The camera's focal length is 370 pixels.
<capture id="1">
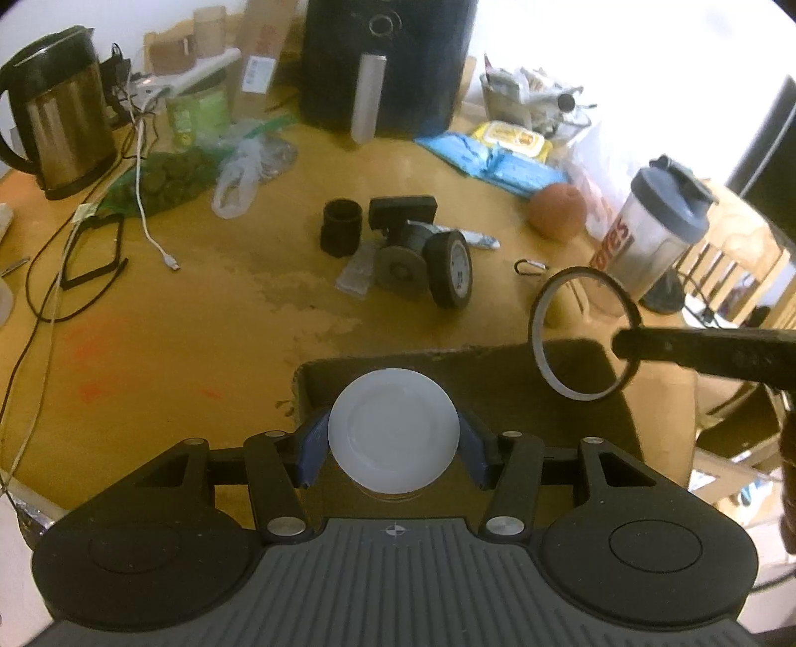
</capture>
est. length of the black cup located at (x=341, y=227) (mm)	62
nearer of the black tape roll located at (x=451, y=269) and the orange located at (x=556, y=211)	black tape roll
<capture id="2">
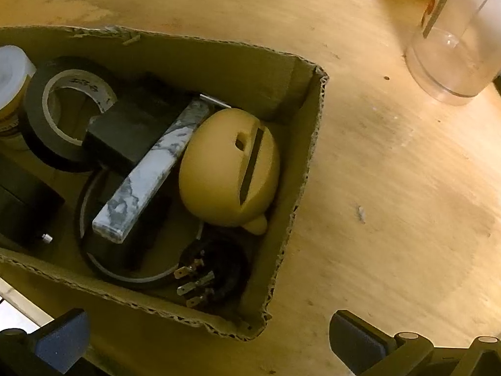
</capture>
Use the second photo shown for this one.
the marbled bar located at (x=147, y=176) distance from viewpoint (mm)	180
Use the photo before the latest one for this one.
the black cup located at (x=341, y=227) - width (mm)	40
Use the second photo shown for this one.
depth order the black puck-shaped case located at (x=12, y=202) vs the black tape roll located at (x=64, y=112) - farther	black tape roll
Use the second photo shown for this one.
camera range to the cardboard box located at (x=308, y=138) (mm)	161
